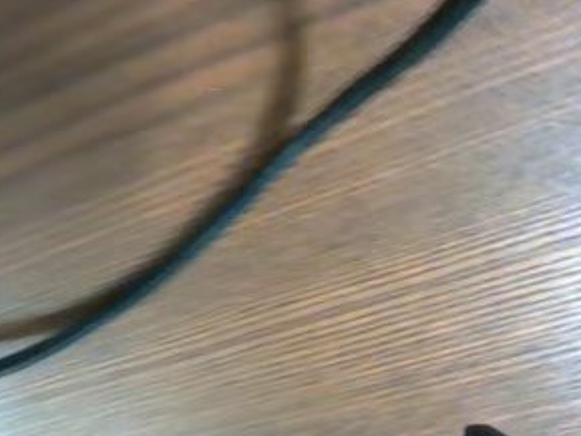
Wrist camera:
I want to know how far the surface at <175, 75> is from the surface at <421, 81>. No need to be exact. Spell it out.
six centimetres
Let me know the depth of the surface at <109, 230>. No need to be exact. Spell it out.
nineteen centimetres
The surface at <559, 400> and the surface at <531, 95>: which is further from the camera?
the surface at <559, 400>
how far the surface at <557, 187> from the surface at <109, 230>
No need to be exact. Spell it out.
twelve centimetres
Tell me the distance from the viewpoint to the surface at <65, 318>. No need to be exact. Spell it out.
twenty centimetres
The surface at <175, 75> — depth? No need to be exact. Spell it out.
seventeen centimetres
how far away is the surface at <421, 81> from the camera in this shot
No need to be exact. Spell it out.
seventeen centimetres
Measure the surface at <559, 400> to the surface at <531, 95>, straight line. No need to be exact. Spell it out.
nine centimetres
